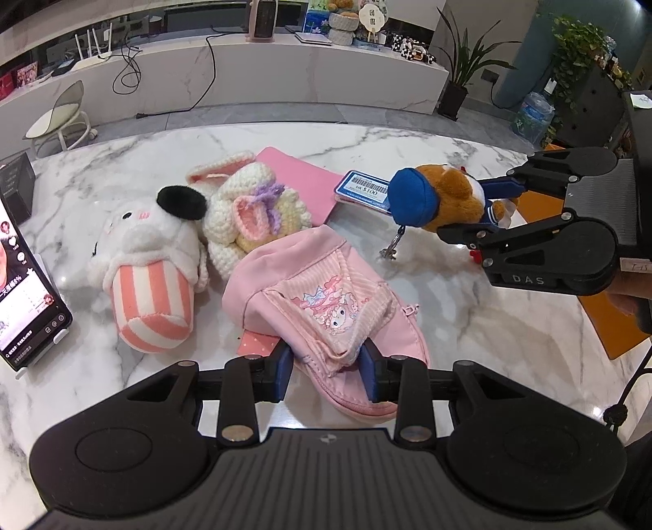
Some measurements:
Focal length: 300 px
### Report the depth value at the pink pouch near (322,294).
16 centimetres

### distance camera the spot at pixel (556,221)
15 centimetres

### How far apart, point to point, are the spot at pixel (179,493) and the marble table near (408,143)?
48 centimetres

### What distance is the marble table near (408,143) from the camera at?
43 centimetres

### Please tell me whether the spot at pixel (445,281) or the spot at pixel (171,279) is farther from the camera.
the spot at pixel (445,281)

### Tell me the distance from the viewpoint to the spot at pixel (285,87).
120 centimetres

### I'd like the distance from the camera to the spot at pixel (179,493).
4 centimetres

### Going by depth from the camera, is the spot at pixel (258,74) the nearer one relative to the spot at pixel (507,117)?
yes

